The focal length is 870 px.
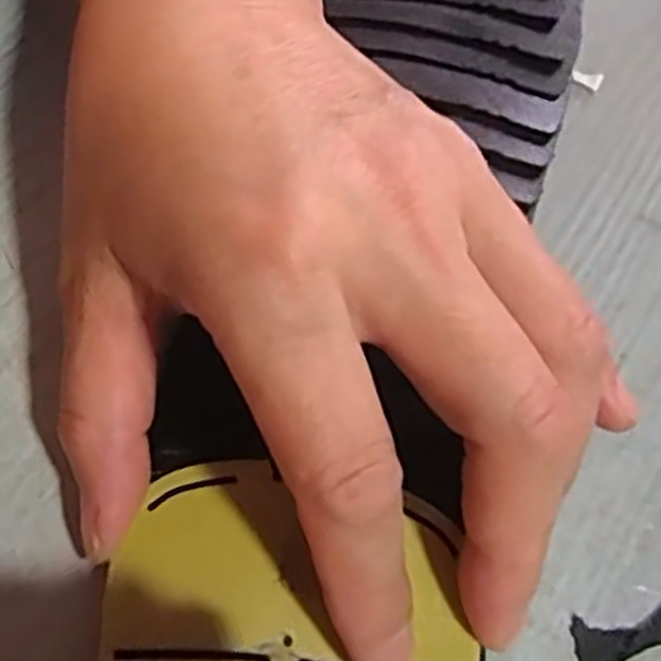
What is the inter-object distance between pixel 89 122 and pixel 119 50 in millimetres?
17

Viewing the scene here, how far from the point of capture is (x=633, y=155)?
0.808 feet

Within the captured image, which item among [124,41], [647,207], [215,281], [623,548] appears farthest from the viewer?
[647,207]

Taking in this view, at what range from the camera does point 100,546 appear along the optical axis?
0.605 feet

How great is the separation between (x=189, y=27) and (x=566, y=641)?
153 mm

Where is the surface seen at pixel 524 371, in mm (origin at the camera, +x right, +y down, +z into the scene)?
(35, 7, 163)

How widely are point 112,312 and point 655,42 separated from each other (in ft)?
0.599

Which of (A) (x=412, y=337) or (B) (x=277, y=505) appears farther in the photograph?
(B) (x=277, y=505)

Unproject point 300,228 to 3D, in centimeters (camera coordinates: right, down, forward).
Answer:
(-0.5, -1.8, 15.2)

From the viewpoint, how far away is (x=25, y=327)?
21.5 centimetres

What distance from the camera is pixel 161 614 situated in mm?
185

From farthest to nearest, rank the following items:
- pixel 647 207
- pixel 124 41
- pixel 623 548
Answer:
1. pixel 647 207
2. pixel 623 548
3. pixel 124 41

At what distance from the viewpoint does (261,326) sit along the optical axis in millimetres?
149

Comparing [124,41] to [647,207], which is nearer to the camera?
[124,41]

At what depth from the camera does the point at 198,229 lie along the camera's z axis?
6.02 inches

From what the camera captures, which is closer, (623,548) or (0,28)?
(623,548)

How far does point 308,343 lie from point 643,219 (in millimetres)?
128

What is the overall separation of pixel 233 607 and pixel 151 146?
96mm

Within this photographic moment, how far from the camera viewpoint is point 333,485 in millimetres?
155

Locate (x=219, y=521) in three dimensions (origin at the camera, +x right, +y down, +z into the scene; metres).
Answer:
(-0.024, 0.041, 0.192)

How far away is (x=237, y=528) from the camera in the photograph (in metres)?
0.191

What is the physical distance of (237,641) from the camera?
0.184 metres

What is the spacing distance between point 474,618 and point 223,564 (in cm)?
5.2
